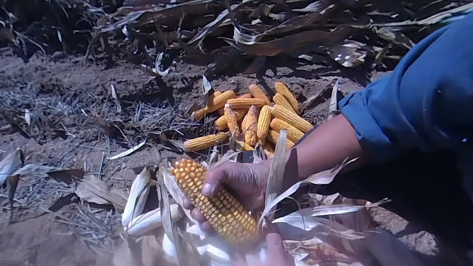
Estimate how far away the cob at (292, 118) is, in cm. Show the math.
Edge pixels: (271, 108), (311, 129)
Physical size ≈ 19.0 cm
Size in the image = √((311 − 271)² + (129 − 108)²) = 45 px
Focal length ≈ 200 px
Distance from the camera = focal length × physical size / size in the image = 200 × 19.0 / 45 = 84.4 cm
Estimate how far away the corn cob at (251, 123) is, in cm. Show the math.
Edge pixels: (251, 105), (251, 146)
Physical size ≈ 17.3 cm
Size in the image = 146 − 105 = 41 px
Distance from the camera = focal length × physical size / size in the image = 200 × 17.3 / 41 = 84.4 cm
